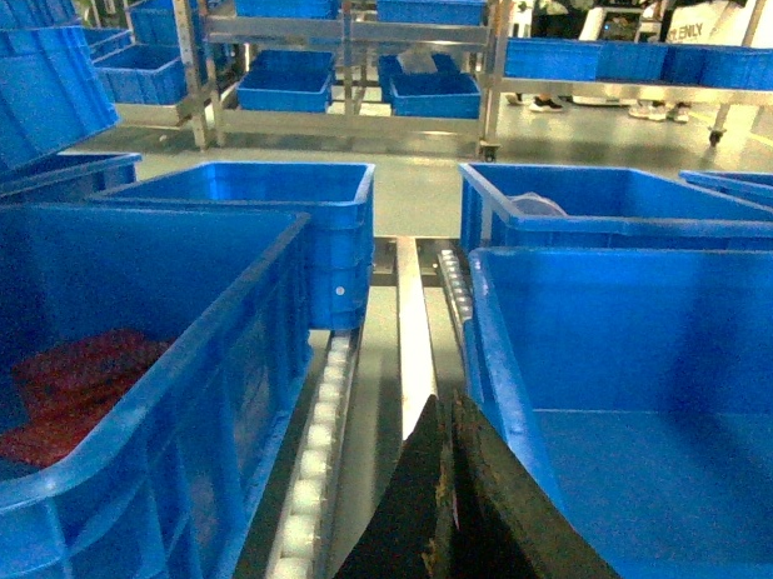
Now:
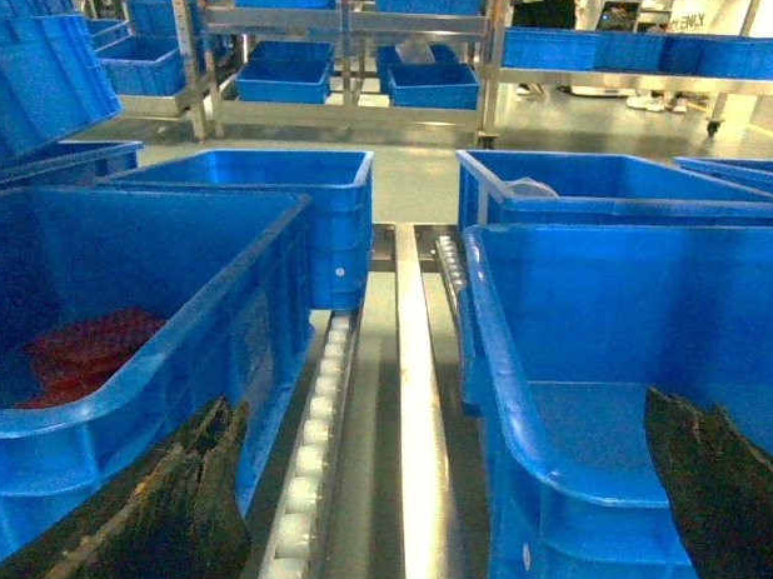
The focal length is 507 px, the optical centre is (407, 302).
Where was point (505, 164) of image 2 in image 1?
[509, 178]
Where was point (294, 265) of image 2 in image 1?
[292, 287]
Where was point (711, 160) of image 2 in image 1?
[716, 174]
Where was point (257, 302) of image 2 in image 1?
[252, 331]
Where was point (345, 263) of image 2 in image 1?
[346, 281]
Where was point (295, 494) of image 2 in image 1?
[291, 535]
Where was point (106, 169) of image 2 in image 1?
[104, 182]
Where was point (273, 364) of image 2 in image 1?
[269, 393]
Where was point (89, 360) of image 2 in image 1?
[77, 388]
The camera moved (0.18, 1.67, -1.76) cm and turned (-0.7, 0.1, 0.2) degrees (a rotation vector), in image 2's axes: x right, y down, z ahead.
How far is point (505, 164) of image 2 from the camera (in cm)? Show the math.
In image 1: (509, 178)
Lens distortion: small
Without the rotation = (509, 178) rotated by (0.7, -0.1, -0.2) degrees = (508, 171)
Disparity in y = 171 - 164 = 7 px, too small to triangulate
Estimated depth ~ 97.0 cm
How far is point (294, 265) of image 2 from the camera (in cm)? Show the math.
In image 1: (292, 287)
Lens distortion: small
Without the rotation = (292, 287) rotated by (0.7, -0.1, -0.2) degrees = (291, 281)
Disparity in y = 281 - 265 = 16 px
Pixels from centre = 281 - 302 = -21 px
Depth = (focal length * move down - pixels from centre * move ahead) / disparity = (507 * 1.67 - (-21) * (-1.76)) / 16 = (846.69 - 36.96) / 16 = 809.73 / 16 = 50.6 cm
